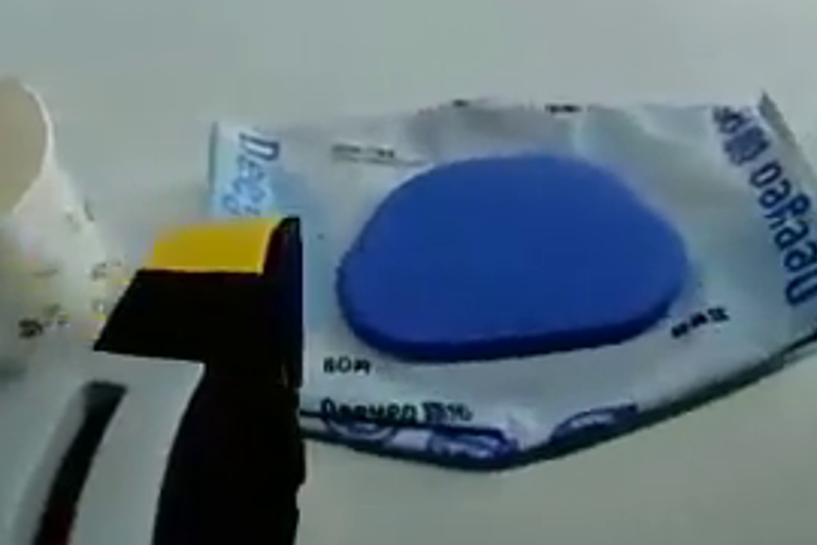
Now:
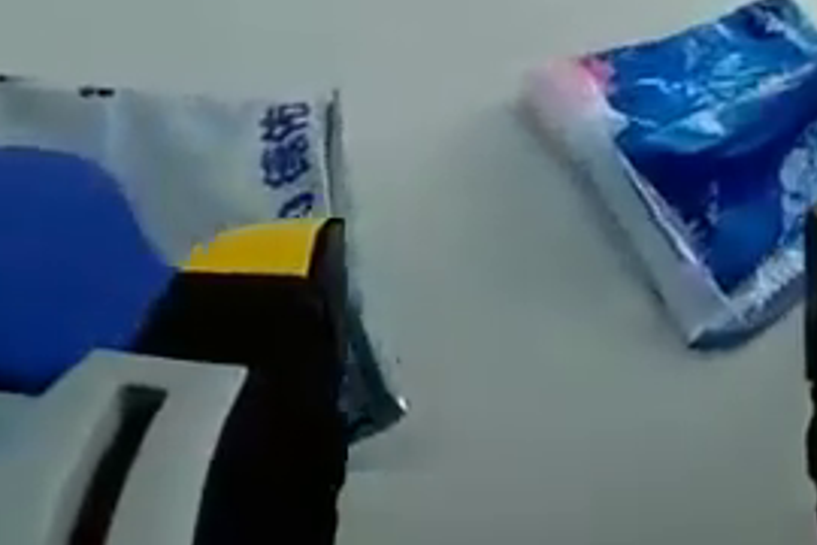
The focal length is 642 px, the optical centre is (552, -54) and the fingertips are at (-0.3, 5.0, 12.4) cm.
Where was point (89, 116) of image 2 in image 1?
[559, 128]
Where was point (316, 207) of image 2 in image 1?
[784, 173]
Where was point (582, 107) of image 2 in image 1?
out of view
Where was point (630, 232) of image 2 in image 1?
out of view
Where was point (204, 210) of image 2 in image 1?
[693, 187]
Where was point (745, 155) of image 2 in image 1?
out of view
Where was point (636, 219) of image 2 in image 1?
out of view
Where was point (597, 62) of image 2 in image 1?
out of view
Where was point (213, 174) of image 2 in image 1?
[690, 160]
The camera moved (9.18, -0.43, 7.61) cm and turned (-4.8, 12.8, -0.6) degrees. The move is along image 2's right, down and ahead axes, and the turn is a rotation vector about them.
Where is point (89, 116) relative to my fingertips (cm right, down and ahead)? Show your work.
Same point in image 1: (559, 128)
Lens distortion: too large to triangulate
Depth by eye ≈ 15.2 cm
Right of the camera ≈ -14.0 cm
Down from the camera ≈ 5.2 cm
Offset = (right, down, depth) - fingertips = (-14.0, 5.2, 15.2) - (-0.3, 5.0, 12.4) = (-13.7, 0.2, 2.8) cm
Would closing now pinch that exact spot? no
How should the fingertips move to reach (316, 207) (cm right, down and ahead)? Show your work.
Same point in image 1: (784, 173)
Lens distortion: too large to triangulate
Depth by eye ≈ 14.3 cm
Right of the camera ≈ -5.9 cm
Down from the camera ≈ 6.5 cm
Offset = (right, down, depth) - fingertips = (-5.9, 6.5, 14.3) - (-0.3, 5.0, 12.4) = (-5.6, 1.5, 1.9) cm
Would closing now pinch that exact spot? no
